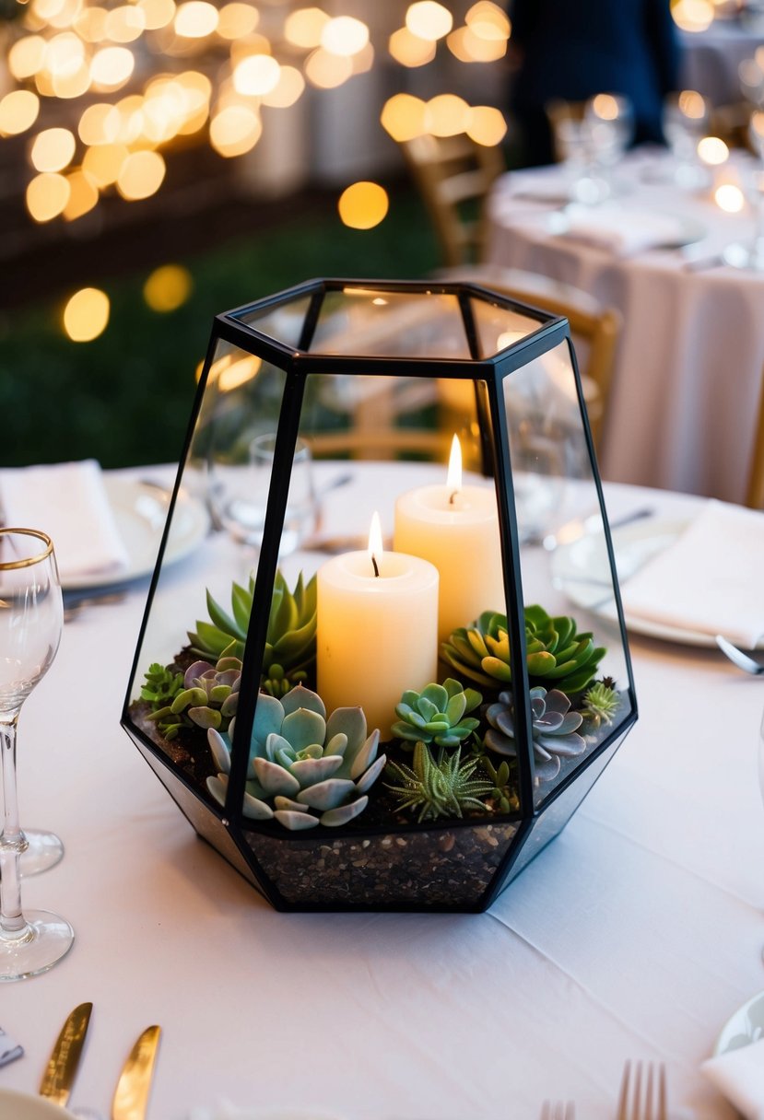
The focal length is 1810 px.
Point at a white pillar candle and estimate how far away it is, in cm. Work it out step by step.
Location: (377, 631)
Edges: (370, 729), (377, 519)
Size in the image = √((377 − 370)² + (729 − 519)²) = 210 px
Physical size ≈ 10.6 cm
Depth = focal length × physical size ÷ size in the image = 1810 × 10.6 ÷ 210 = 91.4 cm
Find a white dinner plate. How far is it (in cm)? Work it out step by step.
Location: (628, 559)
Edges: (558, 544), (715, 642)
Size in the image = √((715 − 558)² + (642 − 544)²) = 185 px
Physical size ≈ 12.0 cm
Depth = focal length × physical size ÷ size in the image = 1810 × 12.0 ÷ 185 = 117.4 cm
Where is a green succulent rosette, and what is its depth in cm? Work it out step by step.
Location: (541, 649)
Edges: (440, 647), (604, 655)
Size in the image = √((604 − 440)² + (655 − 647)²) = 164 px
Physical size ≈ 8.5 cm
Depth = focal length × physical size ÷ size in the image = 1810 × 8.5 ÷ 164 = 93.8 cm
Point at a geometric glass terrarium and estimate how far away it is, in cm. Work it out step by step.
Location: (386, 598)
Edges: (364, 907), (405, 285)
Size in the image = √((405 − 364)² + (907 − 285)²) = 623 px
Physical size ≈ 32.1 cm
Depth = focal length × physical size ÷ size in the image = 1810 × 32.1 ÷ 623 = 93.3 cm
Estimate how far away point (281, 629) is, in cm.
95.1
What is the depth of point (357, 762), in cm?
87.0
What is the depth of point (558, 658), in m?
0.94
